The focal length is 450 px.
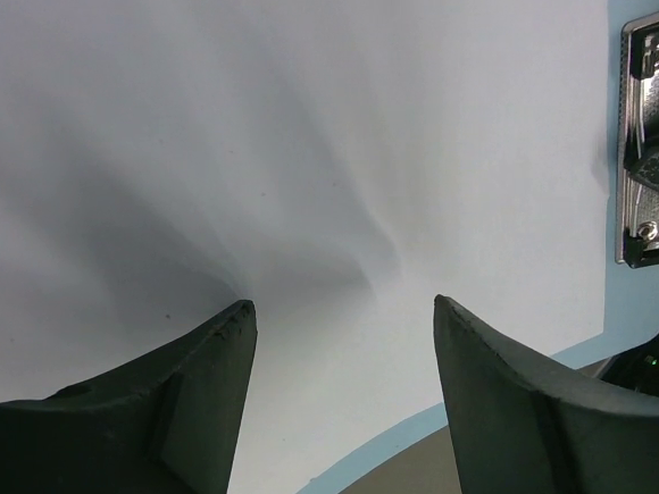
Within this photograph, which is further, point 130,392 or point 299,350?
point 299,350

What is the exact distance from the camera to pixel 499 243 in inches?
7.87

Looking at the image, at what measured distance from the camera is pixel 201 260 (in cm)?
13.6

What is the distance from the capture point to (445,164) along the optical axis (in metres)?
0.172

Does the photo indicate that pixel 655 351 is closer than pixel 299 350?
No

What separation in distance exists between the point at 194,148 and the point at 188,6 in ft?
0.118

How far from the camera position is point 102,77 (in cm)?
11.0

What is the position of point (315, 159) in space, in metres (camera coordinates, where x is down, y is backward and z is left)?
(-0.029, -0.146, 0.005)

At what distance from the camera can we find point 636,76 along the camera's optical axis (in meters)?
0.167

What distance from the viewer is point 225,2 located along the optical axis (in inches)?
4.66

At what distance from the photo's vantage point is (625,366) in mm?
324

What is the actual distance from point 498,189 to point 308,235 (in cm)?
8.9

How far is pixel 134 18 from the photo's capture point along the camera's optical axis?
10.9cm

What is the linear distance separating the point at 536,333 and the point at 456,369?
142mm

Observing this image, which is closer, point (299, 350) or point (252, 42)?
point (252, 42)

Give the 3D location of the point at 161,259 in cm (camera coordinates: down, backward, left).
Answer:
(0.4, -13.0, 4.9)

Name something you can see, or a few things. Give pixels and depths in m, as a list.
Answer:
- clip (657, 137): 0.162 m

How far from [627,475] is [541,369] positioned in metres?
0.034
